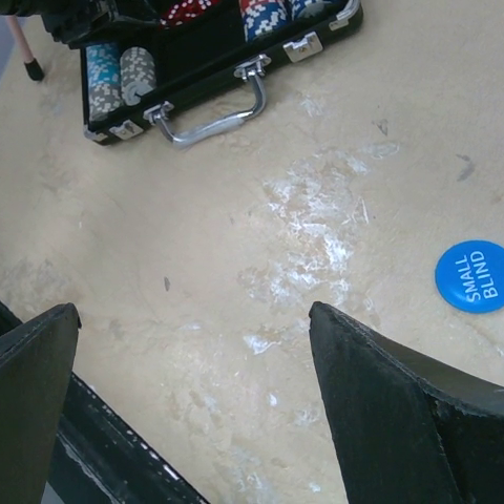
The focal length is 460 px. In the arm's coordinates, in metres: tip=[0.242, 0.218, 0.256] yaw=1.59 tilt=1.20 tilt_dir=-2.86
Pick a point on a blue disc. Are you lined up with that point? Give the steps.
Blue disc: pixel (478, 270)
Where the gripper would land if it went straight down: (364, 374)
Error right in the picture ≈ 0.085 m
Error up in the picture ≈ 0.066 m
Picture right, in the arm's axes = (cos(yaw), sin(yaw)) = (cos(1.59), sin(1.59)) = (-0.019, 1.000)
Picture up, in the arm's axes = (-sin(yaw), cos(yaw)) = (-1.000, -0.019)
Move = error right × picture right + error up × picture up = 0.085 × (-0.019, 1.000) + 0.066 × (-1.000, -0.019) = (-0.068, 0.084) m
Goal = tip + move = (0.242, 0.218) + (-0.068, 0.084) = (0.174, 0.302) m
Distance to move = √((-0.068)² + 0.084²) = 0.108 m
Lined up (within 0.02 m)? 0.108 ≥ 0.02, so no
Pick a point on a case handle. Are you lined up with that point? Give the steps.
Case handle: pixel (249, 70)
Where the gripper would land if it went straight down: (364, 374)
Error right in the picture ≈ -0.057 m
Error up in the picture ≈ 0.259 m
Picture right, in the arm's axes = (cos(yaw), sin(yaw)) = (cos(1.59), sin(1.59)) = (-0.019, 1.000)
Picture up, in the arm's axes = (-sin(yaw), cos(yaw)) = (-1.000, -0.019)
Move = error right × picture right + error up × picture up = -0.057 × (-0.019, 1.000) + 0.259 × (-1.000, -0.019) = (-0.258, -0.062) m
Goal = tip + move = (0.242, 0.218) + (-0.258, -0.062) = (-0.016, 0.156) m
Distance to move = √((-0.258)² + (-0.062)²) = 0.265 m
Lined up (within 0.02 m)? 0.265 ≥ 0.02, so no
